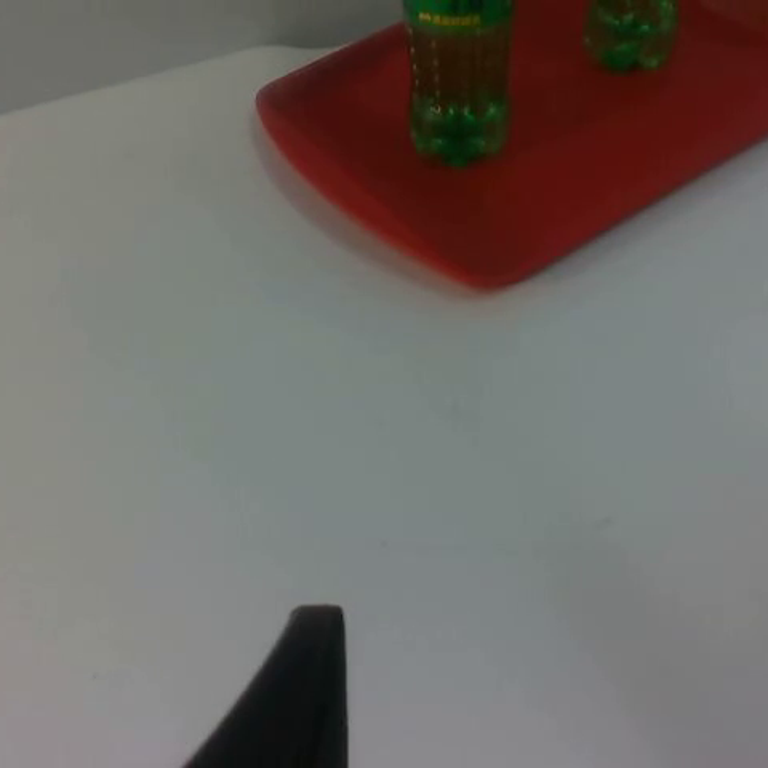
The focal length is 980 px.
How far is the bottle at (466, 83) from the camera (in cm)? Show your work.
Actual size ≈ 5.8 cm
Edges: (412, 83), (506, 83)
Size in the image = 506 - 412 = 94 px
Depth = focal length * actual size / size in the image = 980 * 5.8 / 94 = 60.5 cm
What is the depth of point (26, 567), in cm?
46.4
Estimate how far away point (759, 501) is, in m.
0.458
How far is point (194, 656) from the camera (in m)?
0.427
